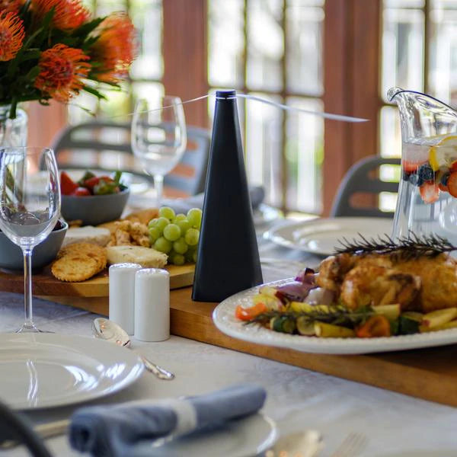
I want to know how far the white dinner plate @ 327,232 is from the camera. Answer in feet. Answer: About 6.6 feet.
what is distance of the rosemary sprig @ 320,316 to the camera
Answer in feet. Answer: About 4.4 feet.
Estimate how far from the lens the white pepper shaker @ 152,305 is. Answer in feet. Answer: About 5.0 feet.
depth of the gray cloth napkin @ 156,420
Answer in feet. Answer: About 3.9 feet.
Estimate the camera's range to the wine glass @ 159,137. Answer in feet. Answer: About 6.8 feet.
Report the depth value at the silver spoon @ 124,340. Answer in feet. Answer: About 4.9 feet.
